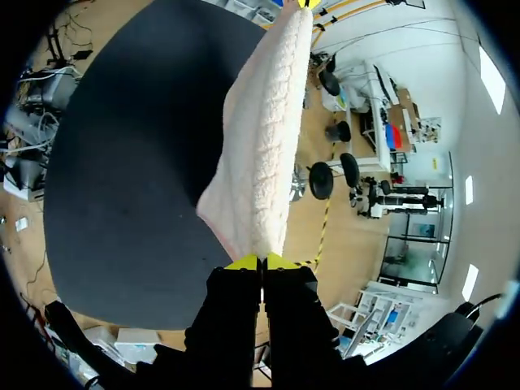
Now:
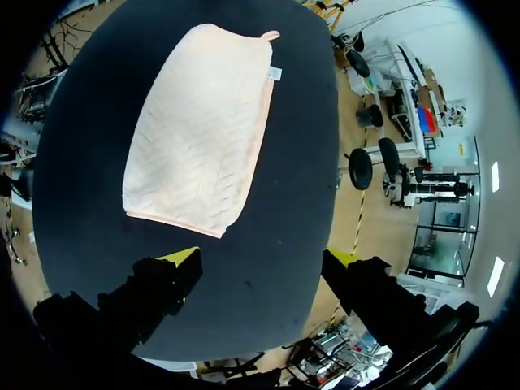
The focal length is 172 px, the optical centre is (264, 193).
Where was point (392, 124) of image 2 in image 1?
[363, 139]
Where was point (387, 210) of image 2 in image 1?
[354, 221]
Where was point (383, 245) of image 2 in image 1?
[349, 253]
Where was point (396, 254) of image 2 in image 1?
[365, 263]
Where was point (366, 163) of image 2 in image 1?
[327, 175]
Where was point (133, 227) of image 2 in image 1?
[130, 214]
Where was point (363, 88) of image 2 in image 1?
[334, 104]
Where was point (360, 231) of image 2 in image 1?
[324, 239]
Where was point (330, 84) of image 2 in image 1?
hidden
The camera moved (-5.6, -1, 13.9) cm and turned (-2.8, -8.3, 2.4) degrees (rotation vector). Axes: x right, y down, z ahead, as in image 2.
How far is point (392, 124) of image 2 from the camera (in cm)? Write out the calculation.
In image 1: (363, 139)
Lens distortion: too large to triangulate
Depth by eye ≈ 182.9 cm
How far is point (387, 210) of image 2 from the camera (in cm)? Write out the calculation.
In image 1: (354, 221)
Lens distortion: too large to triangulate
Depth by eye ≈ 180.7 cm
